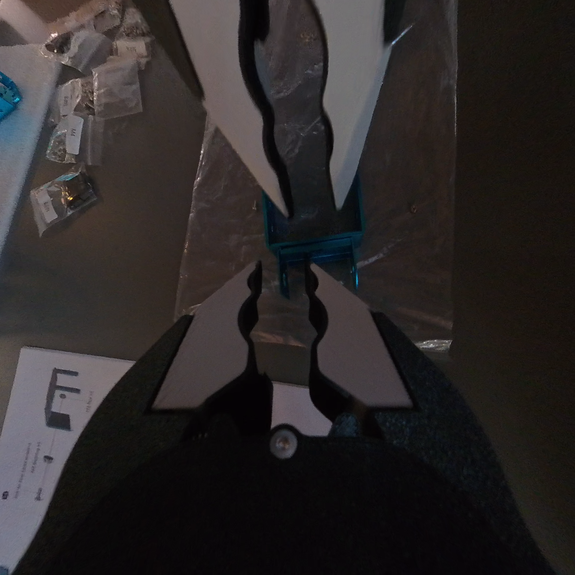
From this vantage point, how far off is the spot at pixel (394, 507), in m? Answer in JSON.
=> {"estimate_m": 0.043}
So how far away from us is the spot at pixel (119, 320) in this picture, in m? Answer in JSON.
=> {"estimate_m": 0.178}
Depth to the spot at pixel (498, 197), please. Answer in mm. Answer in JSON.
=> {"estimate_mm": 143}
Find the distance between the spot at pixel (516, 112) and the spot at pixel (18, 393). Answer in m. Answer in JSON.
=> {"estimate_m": 0.395}
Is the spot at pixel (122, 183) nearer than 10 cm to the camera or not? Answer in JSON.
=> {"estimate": false}
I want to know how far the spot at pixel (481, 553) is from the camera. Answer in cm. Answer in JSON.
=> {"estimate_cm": 3.8}
